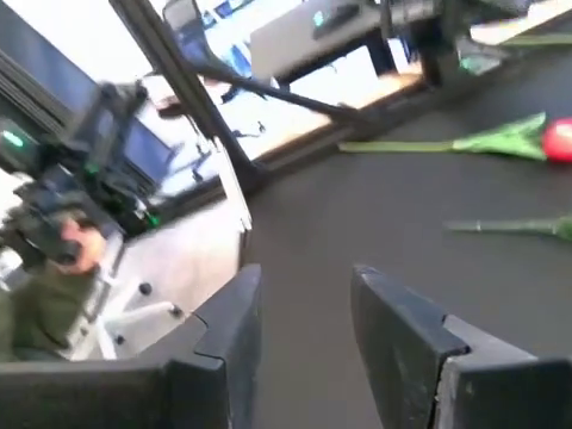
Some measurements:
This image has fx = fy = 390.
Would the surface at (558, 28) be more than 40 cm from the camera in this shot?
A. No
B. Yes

B

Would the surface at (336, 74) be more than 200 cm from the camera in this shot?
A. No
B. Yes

A

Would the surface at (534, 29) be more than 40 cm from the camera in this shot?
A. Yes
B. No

A

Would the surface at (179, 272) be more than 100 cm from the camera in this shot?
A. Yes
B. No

B

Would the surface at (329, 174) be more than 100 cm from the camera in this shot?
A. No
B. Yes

A

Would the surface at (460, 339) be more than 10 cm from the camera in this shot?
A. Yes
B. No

B

